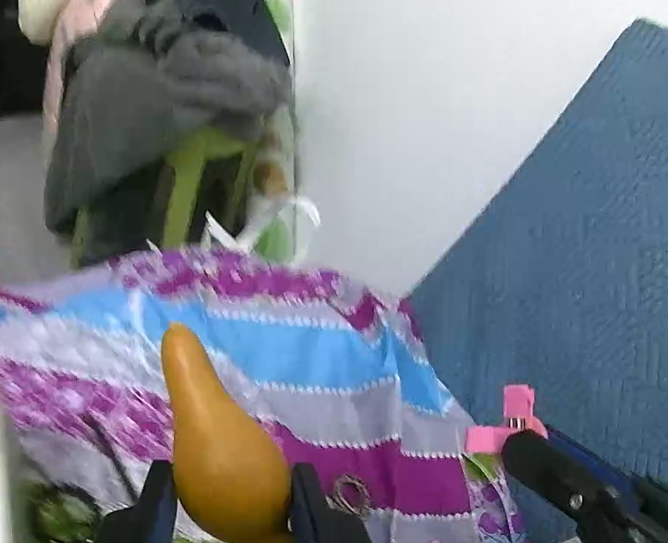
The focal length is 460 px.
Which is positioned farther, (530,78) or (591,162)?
(530,78)

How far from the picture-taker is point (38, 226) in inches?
37.21

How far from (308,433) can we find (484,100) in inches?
17.87

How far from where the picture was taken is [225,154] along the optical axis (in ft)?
2.456

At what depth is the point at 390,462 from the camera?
0.375 metres

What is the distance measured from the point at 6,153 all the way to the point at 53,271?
1.835 feet

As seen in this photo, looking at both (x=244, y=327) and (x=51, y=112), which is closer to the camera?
(x=244, y=327)

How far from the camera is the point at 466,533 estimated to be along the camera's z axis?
38.1cm

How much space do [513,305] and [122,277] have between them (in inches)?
17.17

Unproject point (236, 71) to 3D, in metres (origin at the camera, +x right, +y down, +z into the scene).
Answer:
(-0.131, -0.311, 0.641)

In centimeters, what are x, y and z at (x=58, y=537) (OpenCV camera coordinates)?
(-17.8, 17.4, 22.2)

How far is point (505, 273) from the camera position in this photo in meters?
0.471

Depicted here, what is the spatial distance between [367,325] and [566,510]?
356 mm

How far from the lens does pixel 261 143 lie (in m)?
0.882

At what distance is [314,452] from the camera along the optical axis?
38.0 centimetres

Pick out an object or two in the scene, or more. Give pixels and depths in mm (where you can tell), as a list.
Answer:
- striped cloth (103, 345): 340 mm
- small ring (351, 493)

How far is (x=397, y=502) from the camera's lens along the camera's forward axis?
351 millimetres
